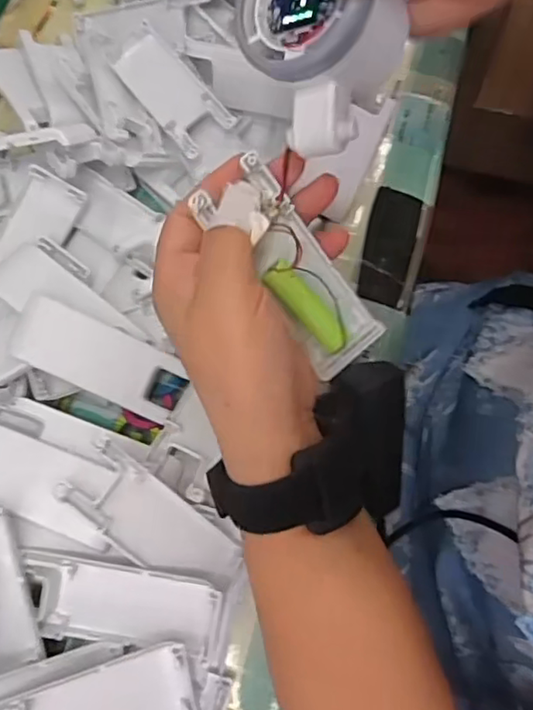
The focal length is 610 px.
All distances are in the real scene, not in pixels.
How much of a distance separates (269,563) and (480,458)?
0.226 m

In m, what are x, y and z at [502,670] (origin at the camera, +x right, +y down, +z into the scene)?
(0.149, 0.202, 0.429)

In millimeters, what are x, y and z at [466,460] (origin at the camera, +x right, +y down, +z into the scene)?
(135, 70, 445)

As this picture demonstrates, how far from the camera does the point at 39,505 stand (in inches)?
11.97

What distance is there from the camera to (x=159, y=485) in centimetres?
31.9

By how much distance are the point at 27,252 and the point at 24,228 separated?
0.023 m

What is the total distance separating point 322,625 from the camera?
270 mm

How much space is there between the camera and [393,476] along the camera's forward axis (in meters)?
0.297

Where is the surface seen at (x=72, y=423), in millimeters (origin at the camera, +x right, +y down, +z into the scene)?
(-110, 36, 330)

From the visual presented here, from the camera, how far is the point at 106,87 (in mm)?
389

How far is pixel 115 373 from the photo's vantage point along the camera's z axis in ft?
1.118

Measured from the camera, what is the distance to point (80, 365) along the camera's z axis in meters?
0.335

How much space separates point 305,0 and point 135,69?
0.676 ft

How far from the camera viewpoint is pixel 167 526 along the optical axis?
0.318 m

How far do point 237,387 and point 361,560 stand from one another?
9.7cm

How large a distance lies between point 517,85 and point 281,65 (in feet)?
1.142

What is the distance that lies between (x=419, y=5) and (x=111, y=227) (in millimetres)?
217

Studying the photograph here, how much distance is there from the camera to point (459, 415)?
46.6 cm
